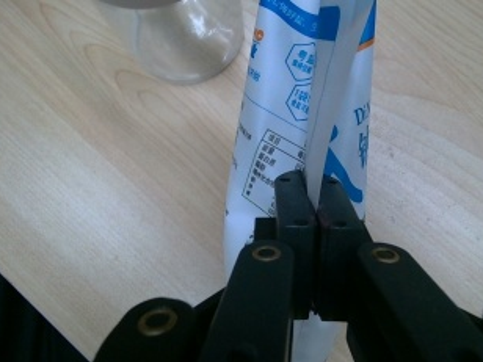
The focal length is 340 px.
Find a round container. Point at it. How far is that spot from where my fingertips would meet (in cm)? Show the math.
Where the fingertips would meet: at (304, 207), depth ≈ 11.2 cm
Round container: at (181, 35), depth ≈ 17.6 cm
Ahead = object depth - fingertip depth = 17.6 - 11.2 = 6.4 cm
Right of the fingertips ≈ -5.9 cm
Down from the fingertips ≈ -8.6 cm
Total distance = sqrt(ahead^2 + right^2 + down^2) = sqrt(6.4^2 + (-5.9)^2 + (-8.6)^2) = 12.2 cm
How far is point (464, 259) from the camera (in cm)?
20.9
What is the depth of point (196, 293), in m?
0.203
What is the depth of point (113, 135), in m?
0.219
